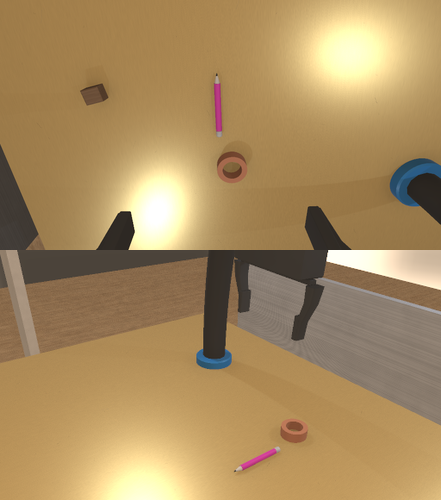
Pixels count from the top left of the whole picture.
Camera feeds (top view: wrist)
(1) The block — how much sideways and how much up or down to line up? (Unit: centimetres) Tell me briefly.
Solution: Roughly 17.4 cm left and 1.0 cm up.
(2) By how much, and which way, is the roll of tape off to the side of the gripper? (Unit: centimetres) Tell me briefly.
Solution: For the roll of tape: 2.8 cm right.
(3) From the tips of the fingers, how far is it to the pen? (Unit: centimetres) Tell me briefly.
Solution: 24.6 cm.
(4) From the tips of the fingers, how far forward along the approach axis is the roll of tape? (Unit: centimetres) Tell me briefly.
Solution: Looks like 24.1 cm.
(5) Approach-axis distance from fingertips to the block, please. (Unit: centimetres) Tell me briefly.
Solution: The block: 23.1 cm.
